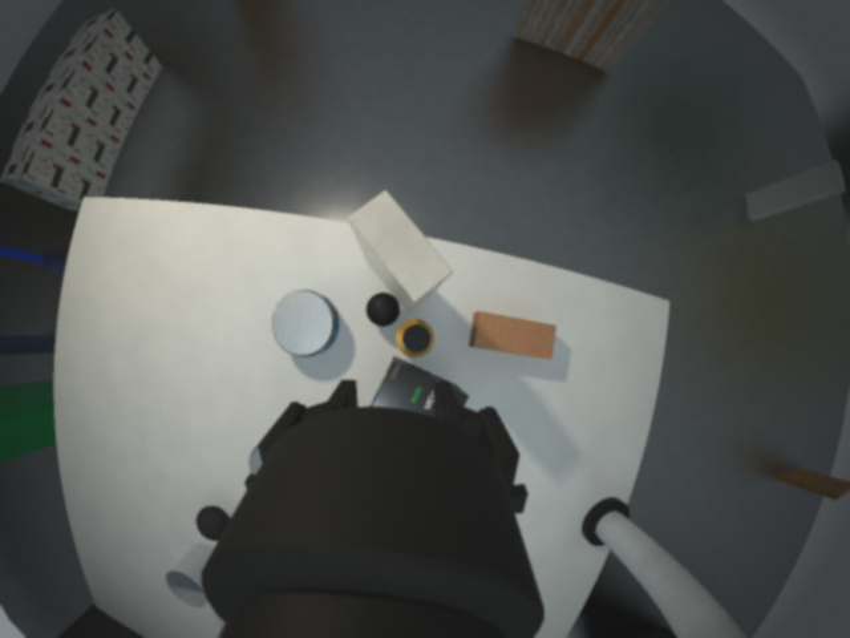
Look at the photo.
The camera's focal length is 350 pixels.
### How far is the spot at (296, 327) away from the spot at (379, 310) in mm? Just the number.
105

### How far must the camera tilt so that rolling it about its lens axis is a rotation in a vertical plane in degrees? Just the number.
85

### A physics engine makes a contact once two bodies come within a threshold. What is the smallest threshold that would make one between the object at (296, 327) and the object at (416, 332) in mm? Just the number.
75

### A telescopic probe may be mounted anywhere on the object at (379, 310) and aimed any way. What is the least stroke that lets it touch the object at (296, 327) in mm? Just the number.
38

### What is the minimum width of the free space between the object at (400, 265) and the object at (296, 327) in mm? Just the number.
68

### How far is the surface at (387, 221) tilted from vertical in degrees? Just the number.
90

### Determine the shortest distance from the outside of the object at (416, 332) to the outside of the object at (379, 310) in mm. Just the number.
8

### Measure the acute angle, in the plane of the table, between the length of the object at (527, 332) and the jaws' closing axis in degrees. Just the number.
9

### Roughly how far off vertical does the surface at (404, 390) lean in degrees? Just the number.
90

